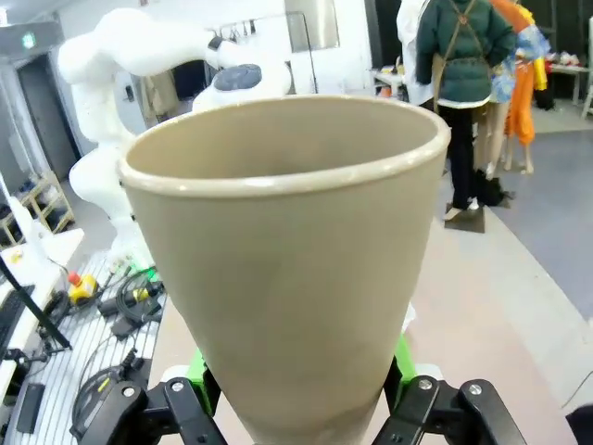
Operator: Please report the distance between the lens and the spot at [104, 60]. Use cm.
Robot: 54.0 cm
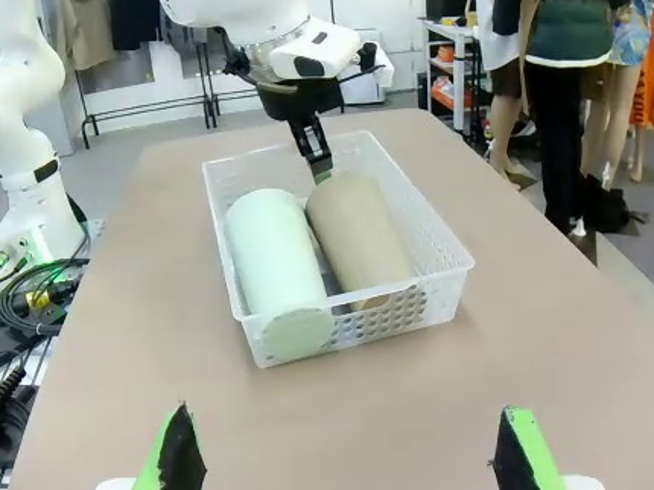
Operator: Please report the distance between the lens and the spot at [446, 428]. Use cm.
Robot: 39.9 cm
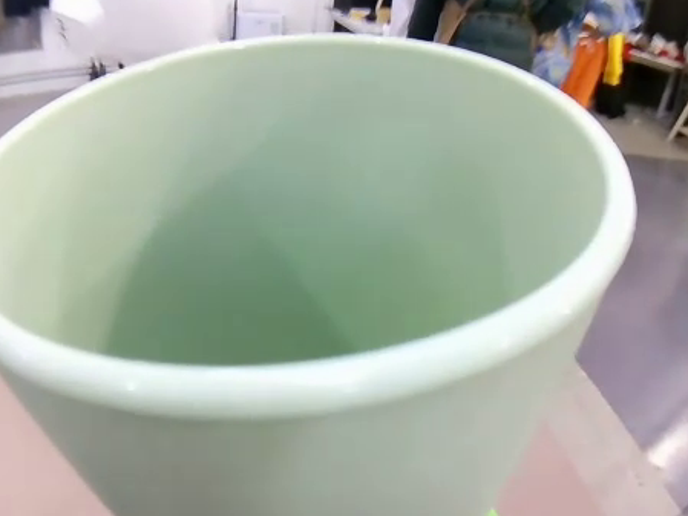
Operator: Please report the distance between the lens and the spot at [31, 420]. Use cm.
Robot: 43.8 cm
